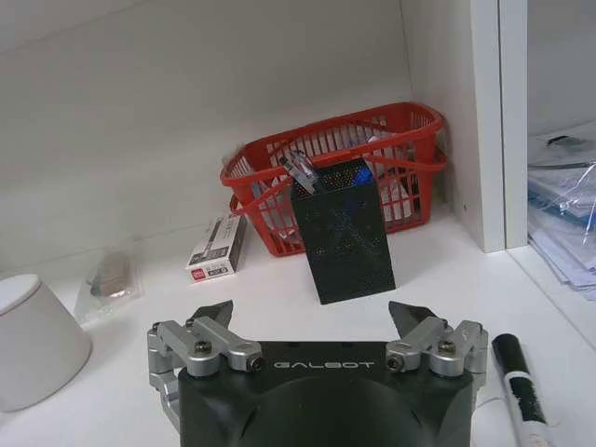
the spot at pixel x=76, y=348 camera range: 36.0 centimetres
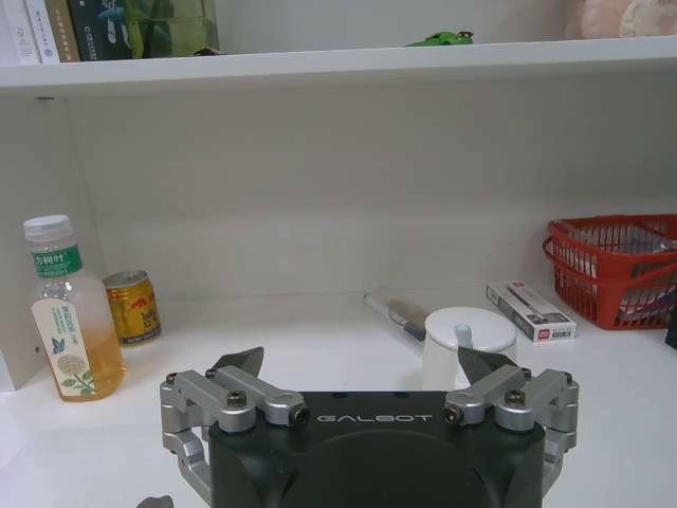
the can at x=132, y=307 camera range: 55.4 centimetres
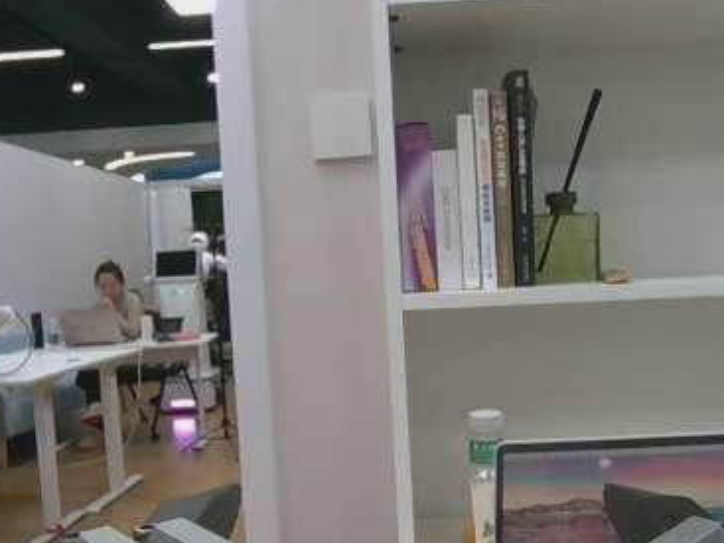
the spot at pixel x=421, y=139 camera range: 95.1 centimetres
